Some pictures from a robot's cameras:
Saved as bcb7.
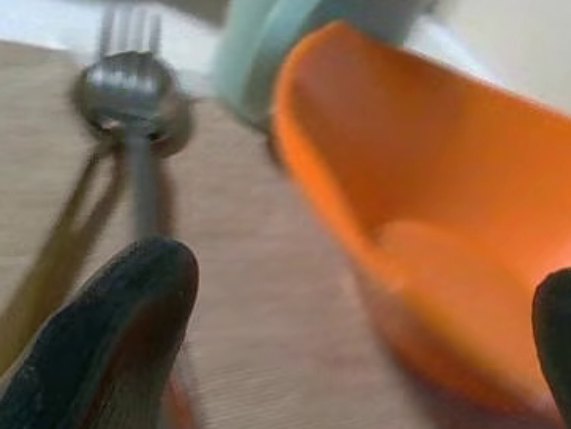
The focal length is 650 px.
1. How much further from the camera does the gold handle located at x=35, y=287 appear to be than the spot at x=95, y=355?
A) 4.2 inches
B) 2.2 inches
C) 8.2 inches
A)
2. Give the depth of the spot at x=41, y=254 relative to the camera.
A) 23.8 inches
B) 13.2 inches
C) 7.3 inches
C)
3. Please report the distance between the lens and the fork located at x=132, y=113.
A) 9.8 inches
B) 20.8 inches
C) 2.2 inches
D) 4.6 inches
A)
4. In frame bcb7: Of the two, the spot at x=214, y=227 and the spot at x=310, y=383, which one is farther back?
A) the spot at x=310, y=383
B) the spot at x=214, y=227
B)
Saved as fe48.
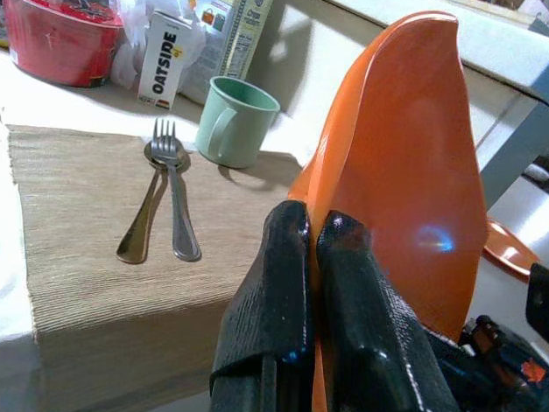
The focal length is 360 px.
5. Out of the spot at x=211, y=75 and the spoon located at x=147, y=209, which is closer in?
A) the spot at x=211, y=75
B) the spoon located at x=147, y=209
B)
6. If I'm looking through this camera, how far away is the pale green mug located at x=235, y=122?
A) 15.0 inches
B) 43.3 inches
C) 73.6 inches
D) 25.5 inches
A)
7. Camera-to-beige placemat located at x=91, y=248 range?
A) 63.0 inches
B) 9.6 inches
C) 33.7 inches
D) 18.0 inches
B)
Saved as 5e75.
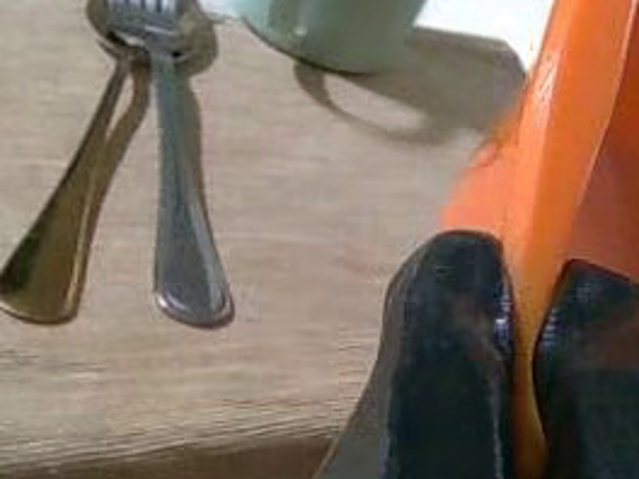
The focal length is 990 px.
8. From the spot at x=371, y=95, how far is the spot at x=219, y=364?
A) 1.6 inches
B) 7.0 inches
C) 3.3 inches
B)
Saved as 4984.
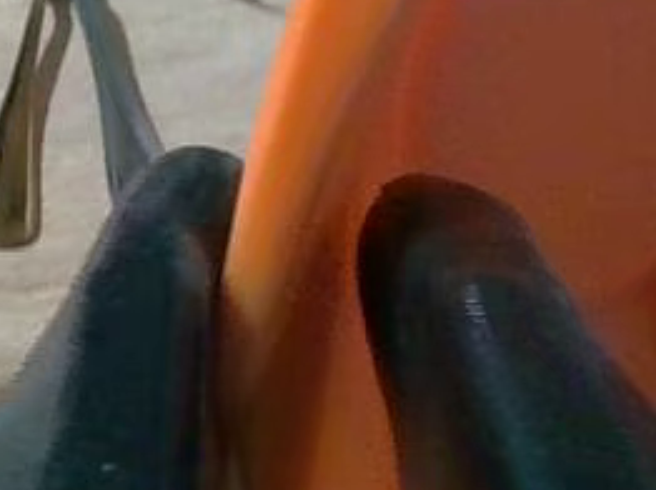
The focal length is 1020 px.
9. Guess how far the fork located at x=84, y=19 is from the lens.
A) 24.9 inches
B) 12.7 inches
B)
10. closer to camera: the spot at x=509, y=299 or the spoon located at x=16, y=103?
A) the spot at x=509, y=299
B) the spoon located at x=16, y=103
A)
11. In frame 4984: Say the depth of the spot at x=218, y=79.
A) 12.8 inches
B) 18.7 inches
A)
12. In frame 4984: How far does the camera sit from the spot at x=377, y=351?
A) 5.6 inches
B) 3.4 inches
B)
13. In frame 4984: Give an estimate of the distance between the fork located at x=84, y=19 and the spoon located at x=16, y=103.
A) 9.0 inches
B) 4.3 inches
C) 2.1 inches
C)
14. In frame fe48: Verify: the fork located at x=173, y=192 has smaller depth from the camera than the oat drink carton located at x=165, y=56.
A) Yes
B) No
A)
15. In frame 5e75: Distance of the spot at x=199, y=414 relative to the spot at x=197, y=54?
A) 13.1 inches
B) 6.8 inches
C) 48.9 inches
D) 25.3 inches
B)
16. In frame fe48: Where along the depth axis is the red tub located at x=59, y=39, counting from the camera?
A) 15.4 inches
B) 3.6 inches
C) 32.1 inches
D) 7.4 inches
A)
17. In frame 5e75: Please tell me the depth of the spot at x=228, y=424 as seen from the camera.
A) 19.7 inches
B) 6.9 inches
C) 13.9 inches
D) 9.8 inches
D)
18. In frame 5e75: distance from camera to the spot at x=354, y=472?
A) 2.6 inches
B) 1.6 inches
A)
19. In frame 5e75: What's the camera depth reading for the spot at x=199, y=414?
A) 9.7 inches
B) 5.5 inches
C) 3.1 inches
A)
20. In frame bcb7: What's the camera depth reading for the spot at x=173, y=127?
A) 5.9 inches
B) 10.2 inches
B)
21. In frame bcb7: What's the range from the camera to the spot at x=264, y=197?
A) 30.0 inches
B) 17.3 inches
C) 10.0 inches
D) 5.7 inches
C)
